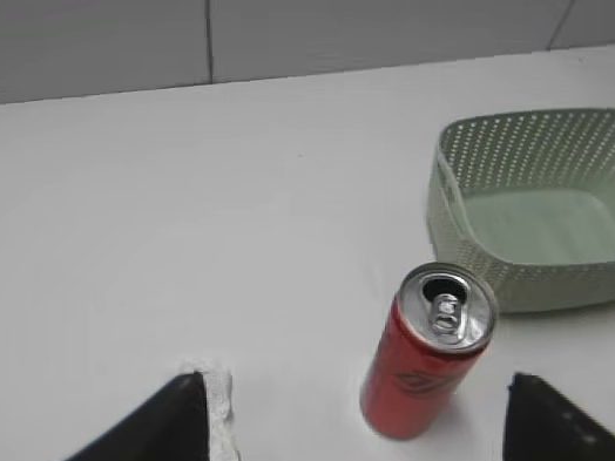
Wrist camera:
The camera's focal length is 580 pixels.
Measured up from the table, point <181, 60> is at 0.028 m.
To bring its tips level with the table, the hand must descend 0.272 m.
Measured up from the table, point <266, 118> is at 0.000 m.
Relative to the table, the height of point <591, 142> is 0.060 m.
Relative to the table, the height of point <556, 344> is 0.000 m.
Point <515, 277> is 0.074 m above the table.
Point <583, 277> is 0.072 m above the table.
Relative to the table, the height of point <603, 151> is 0.054 m.
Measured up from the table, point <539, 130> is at 0.072 m.
